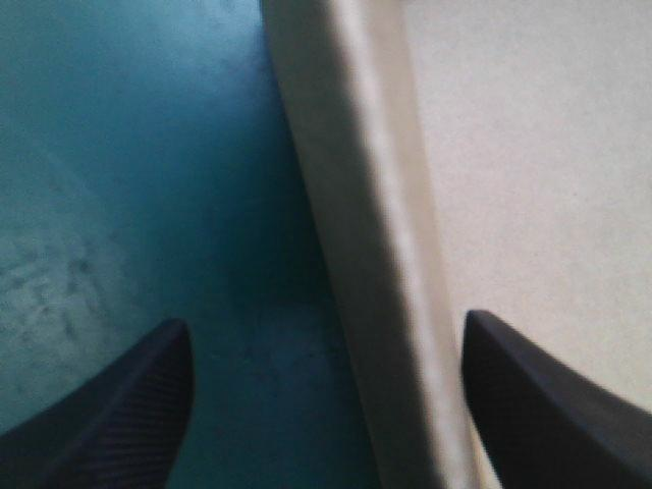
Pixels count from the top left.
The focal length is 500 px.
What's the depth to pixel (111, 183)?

Close to 13.9 cm.

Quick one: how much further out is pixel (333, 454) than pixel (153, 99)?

By about 3.3 cm.

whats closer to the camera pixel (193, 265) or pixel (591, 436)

Pixel (591, 436) is nearer the lens.

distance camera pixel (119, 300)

I'd say 14.6 cm.

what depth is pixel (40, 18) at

It's roughly 12.6 cm from the lens.

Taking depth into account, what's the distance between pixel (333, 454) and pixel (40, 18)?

Best guess: 15.3 cm.

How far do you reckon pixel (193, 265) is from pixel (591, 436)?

About 11.0 cm, straight-line.

